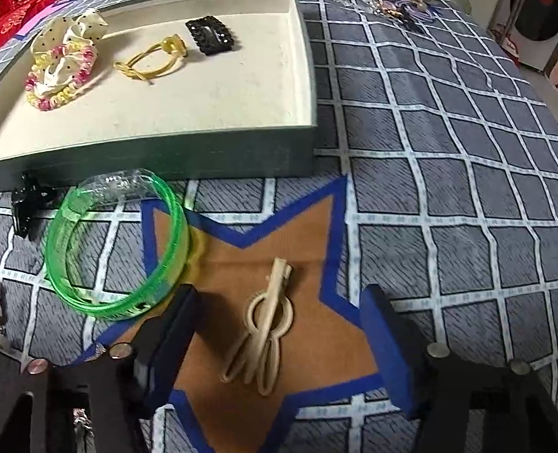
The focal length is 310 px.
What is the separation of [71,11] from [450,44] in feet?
1.815

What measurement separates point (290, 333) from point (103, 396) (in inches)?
3.07

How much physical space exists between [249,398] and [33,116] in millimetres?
262

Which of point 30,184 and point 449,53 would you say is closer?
point 30,184

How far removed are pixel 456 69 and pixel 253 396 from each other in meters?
0.289

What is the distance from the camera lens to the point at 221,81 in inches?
7.41

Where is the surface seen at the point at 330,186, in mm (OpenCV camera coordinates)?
(26, -20, 151)

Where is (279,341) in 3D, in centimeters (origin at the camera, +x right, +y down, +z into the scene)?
(0.0, 4.7, 11.7)

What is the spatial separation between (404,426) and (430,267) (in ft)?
0.241

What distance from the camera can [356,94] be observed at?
0.612 ft

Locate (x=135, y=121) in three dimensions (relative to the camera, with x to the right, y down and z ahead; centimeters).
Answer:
(-9.1, -6.6, 17.1)

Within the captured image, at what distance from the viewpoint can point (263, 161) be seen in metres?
0.141

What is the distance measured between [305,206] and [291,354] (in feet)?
0.224

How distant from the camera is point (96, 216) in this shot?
0.143 metres

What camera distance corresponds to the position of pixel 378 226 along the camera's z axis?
0.140 meters

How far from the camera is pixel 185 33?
0.735 feet

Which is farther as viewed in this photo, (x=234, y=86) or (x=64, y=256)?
(x=234, y=86)

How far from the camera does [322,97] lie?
0.603 feet

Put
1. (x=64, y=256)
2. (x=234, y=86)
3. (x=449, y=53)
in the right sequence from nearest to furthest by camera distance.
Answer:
1. (x=64, y=256)
2. (x=234, y=86)
3. (x=449, y=53)

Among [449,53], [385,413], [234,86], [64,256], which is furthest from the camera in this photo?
[449,53]

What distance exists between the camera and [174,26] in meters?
0.234

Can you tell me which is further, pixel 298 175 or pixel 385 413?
pixel 298 175

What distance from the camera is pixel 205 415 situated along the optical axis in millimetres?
102
